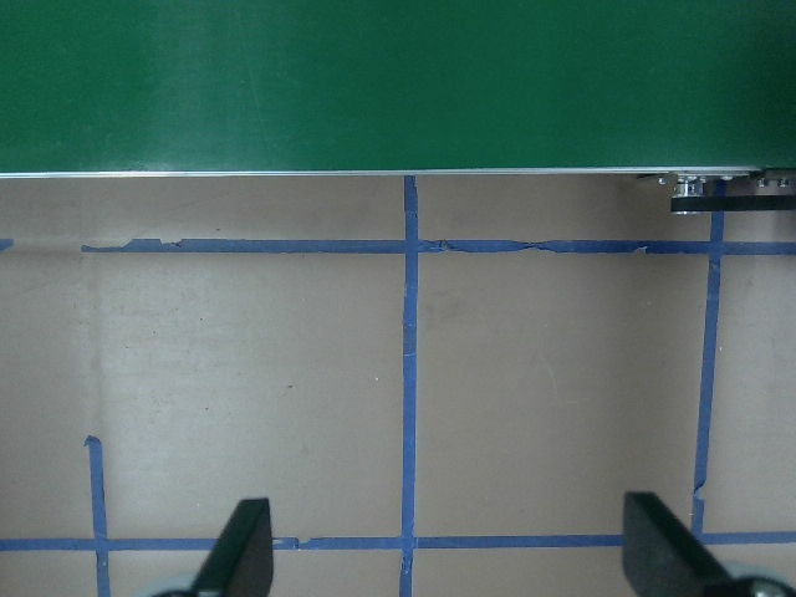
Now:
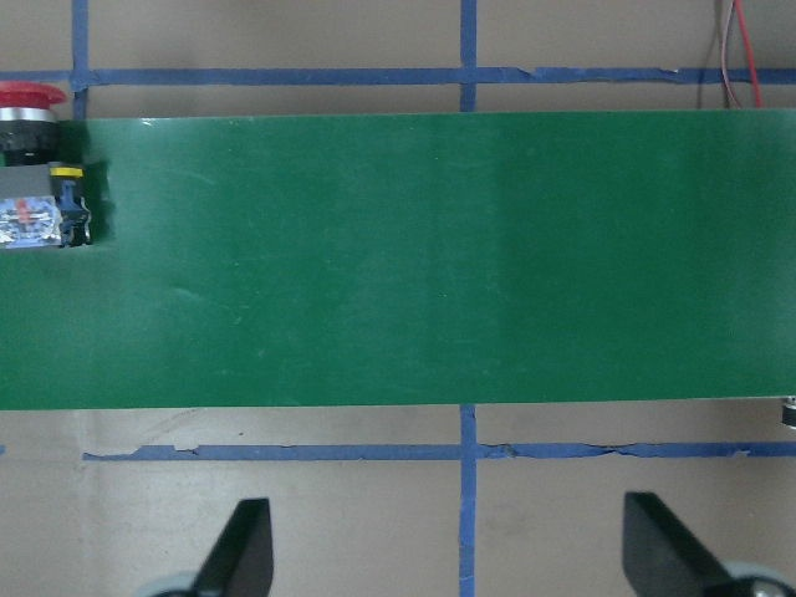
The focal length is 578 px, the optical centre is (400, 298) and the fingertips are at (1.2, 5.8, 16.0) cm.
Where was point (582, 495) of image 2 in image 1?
[507, 285]
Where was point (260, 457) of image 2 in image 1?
[235, 249]
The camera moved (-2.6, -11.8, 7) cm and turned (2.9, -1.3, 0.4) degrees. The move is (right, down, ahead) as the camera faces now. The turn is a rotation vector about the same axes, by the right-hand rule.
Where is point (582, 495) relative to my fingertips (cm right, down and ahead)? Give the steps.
Same point in image 1: (507, 285)
Lens distortion: small
With the camera's turn undone = (507, 285) rotated by (-2.9, 1.3, -0.4) degrees = (521, 313)
Disparity in y = 313 - 495 = -182 px
Pixels from centre = 313 - 298 = 15 px
Depth = (focal length × move down - pixels from centre × move ahead) / disparity = (578 × (-11.8) - 15 × 7) / (-182) = (-6820.4 - 105) / (-182) = -6925.4 / (-182) = 38.1 cm
Right of the camera = (x - centre x) × depth / focal length = (582 - 400) × 38.1 / 578 = 12.0 cm
Down from the camera = (y - centre y) × depth / focal length = (495 - 298) × 38.1 / 578 = 13.0 cm
Offset = (right, down, depth) - fingertips = (12.0, 13.0, 38.1) - (1.2, 5.8, 16.0) = (10.8, 7.2, 22.1) cm
Would closing now pinch that exact spot? no
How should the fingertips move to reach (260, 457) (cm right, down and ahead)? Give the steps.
Same point in image 1: (235, 249)
Lens distortion: small
With the camera's turn undone = (235, 249) rotated by (-2.9, 1.3, -0.4) degrees = (249, 280)
Disparity in y = 280 - 457 = -177 px
Pixels from centre = 280 - 298 = -18 px
Depth = (focal length × move down - pixels from centre × move ahead) / disparity = (578 × (-11.8) - (-18) × 7) / (-177) = (-6820.4 - (-126)) / (-177) = -6694.4 / (-177) = 37.8 cm
Right of the camera = (x - centre x) × depth / focal length = (260 - 400) × 37.8 / 578 = -9.2 cm
Down from the camera = (y - centre y) × depth / focal length = (457 - 298) × 37.8 / 578 = 10.4 cm
Offset = (right, down, depth) - fingertips = (-9.2, 10.4, 37.8) - (1.2, 5.8, 16.0) = (-10.4, 4.6, 21.8) cm
Would closing now pinch that exact spot? no
